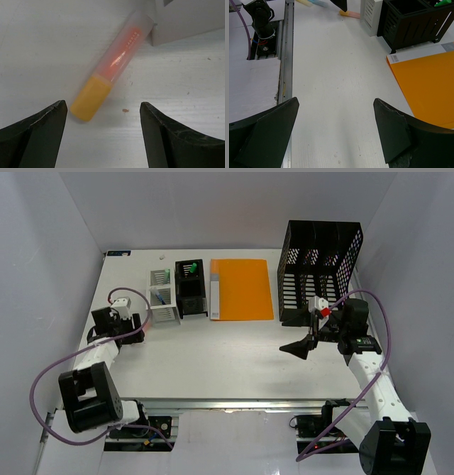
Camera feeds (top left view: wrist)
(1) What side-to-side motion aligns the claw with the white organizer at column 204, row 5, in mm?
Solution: Right 58 millimetres
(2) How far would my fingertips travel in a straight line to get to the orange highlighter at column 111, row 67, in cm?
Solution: 4.2 centimetres
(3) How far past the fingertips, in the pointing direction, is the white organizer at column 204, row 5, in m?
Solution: 0.016 metres
